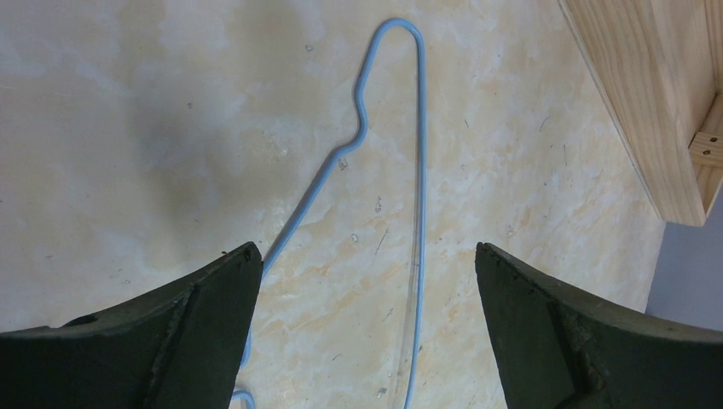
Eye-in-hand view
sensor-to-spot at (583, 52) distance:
0.329 metres
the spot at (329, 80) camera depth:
0.193 metres
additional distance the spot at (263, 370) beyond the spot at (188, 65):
0.055 metres
